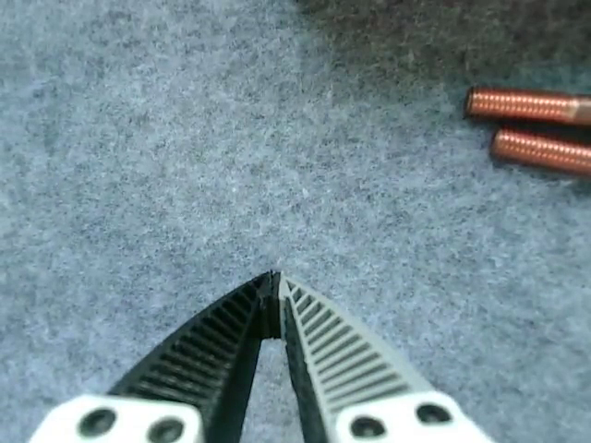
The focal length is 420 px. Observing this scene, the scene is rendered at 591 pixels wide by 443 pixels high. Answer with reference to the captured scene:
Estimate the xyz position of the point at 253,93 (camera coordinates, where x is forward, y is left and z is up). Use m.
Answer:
(0.138, 0.014, 0.042)

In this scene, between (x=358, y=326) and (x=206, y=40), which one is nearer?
(x=358, y=326)

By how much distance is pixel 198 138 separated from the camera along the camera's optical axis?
14.0 cm

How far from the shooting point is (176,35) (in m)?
0.142

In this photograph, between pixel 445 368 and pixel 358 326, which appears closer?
pixel 358 326

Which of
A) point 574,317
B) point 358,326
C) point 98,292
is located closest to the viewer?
point 358,326

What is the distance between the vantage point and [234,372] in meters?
0.090

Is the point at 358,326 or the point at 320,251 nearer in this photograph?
the point at 358,326

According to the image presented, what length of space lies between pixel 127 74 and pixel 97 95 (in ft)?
0.043

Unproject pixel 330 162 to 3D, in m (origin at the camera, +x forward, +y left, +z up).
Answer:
(0.134, -0.011, 0.019)

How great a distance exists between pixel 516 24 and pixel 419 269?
0.265 ft

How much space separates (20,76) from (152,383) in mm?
128

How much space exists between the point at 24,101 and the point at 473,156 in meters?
0.154

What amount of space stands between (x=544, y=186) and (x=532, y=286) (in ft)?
0.099

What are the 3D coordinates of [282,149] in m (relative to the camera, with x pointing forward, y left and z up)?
(0.136, 0.004, 0.024)

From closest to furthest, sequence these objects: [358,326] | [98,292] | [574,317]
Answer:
[358,326] → [574,317] → [98,292]

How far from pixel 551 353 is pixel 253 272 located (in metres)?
0.094

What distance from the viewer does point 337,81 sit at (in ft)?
0.440

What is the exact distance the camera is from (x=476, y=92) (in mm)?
123

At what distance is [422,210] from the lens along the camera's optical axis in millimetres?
130

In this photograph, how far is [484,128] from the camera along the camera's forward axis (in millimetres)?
128

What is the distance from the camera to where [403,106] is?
131 mm

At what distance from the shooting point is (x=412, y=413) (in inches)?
2.88
